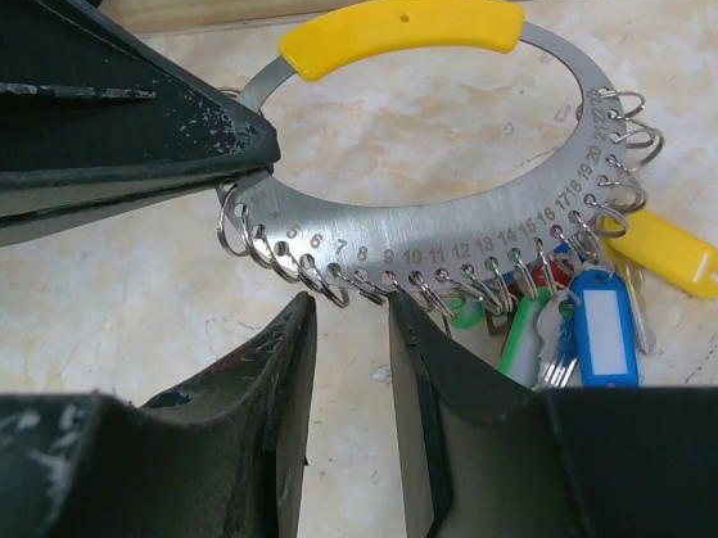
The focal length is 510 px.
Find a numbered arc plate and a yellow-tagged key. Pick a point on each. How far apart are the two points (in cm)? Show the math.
Numbered arc plate: pixel (447, 235), depth: about 14.5 cm
Yellow-tagged key: pixel (678, 256), depth: about 17.9 cm
Difference across the image: about 8.9 cm
Depth difference = 17.9 - 14.5 = 3.4 cm
Total distance = sqrt(difference across the image^2 + depth difference^2) = sqrt(8.9^2 + 3.4^2) = 9.5 cm
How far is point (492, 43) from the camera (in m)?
0.156
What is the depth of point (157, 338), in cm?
25.7
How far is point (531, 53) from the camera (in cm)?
25.9
